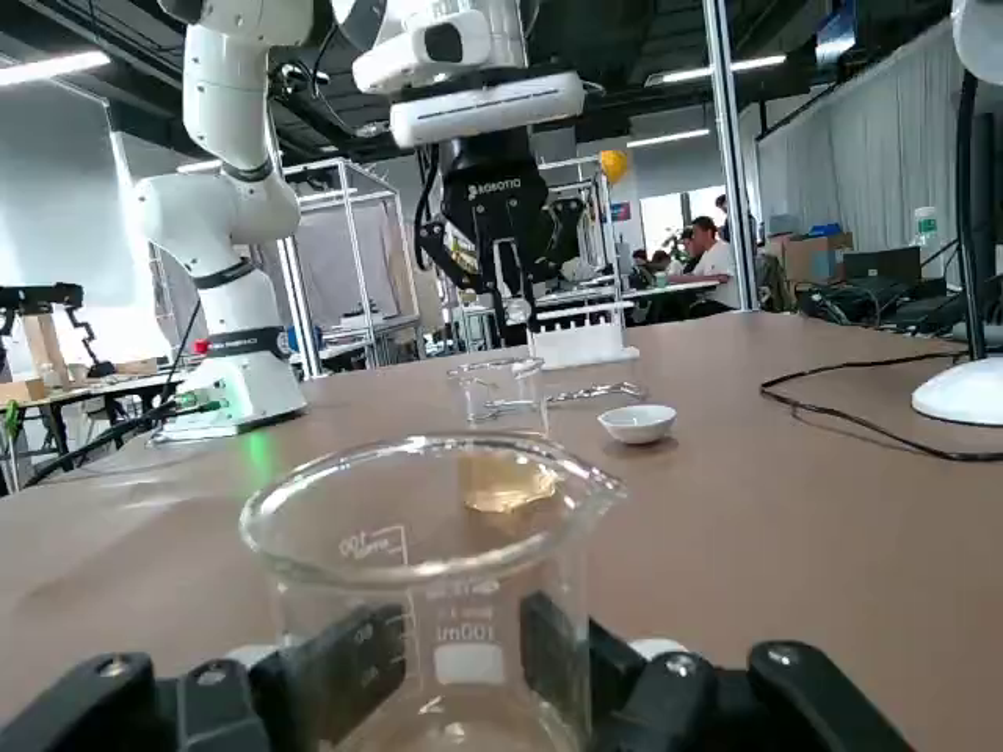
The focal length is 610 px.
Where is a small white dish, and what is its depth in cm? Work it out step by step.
Pixel: (635, 423)
Edges: (601, 424), (671, 424)
Size in the image = 671 − 601 = 70 px
True size ≈ 6.1 cm
Distance from the camera = focal length × true size ÷ size in the image = 610 × 6.1 ÷ 70 = 53.2 cm
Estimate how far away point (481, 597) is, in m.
0.093
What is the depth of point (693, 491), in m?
0.416
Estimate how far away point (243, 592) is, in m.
0.365
